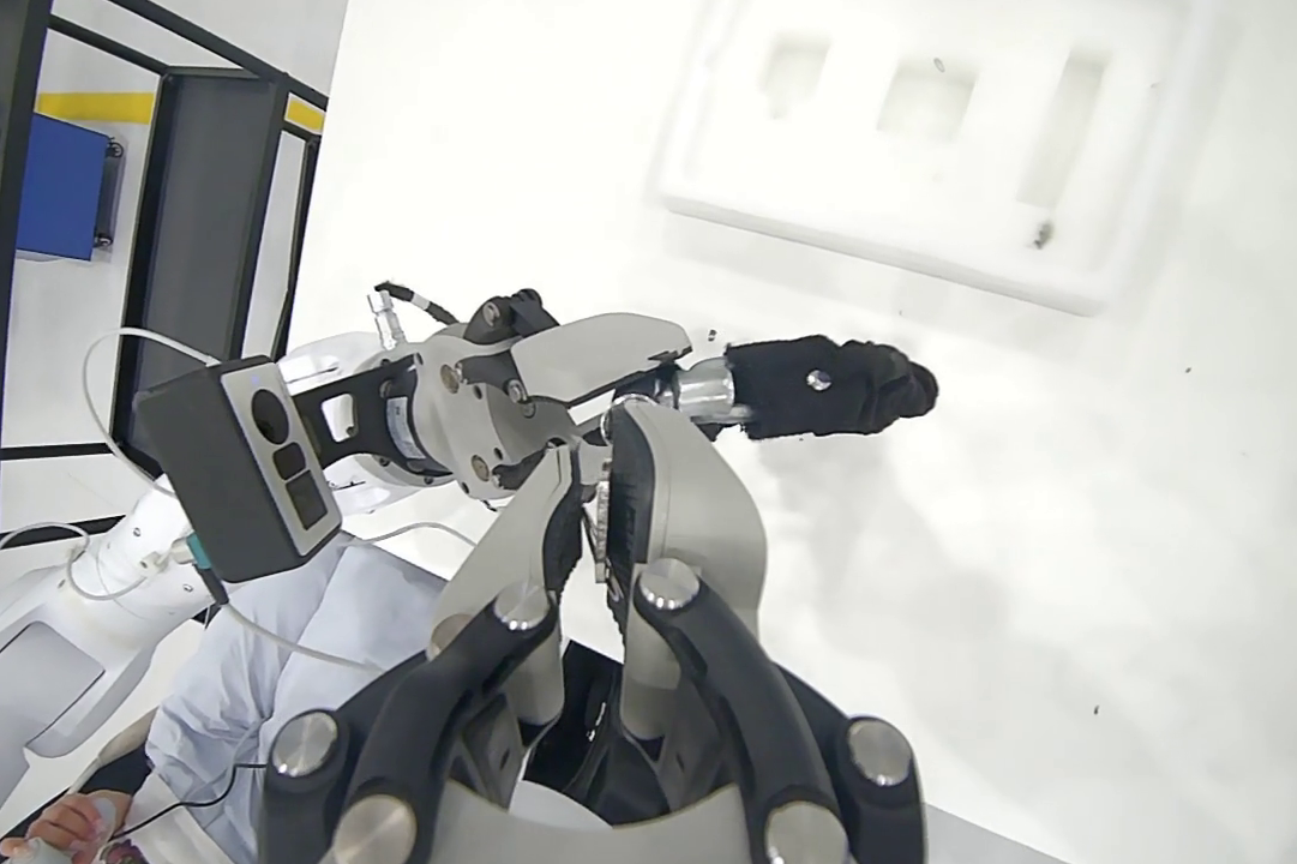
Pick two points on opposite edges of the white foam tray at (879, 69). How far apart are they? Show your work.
Physical size ~ 31.3 cm
Endpoints: (704, 24), (1174, 145)
Size in pixels = sqrt((1174 - 704)**2 + (145 - 24)**2) = 485 px
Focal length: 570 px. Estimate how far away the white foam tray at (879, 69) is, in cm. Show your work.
Depth = focal length * physical size / size in pixels = 570 * 31.3 / 485 = 36.8 cm
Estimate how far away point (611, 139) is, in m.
0.481
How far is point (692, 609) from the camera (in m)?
0.082
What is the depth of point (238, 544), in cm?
18.0
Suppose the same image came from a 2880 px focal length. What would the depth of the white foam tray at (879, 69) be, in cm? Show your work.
Depth = focal length * physical size / size in pixels = 2880 * 31.3 / 485 = 185.9 cm
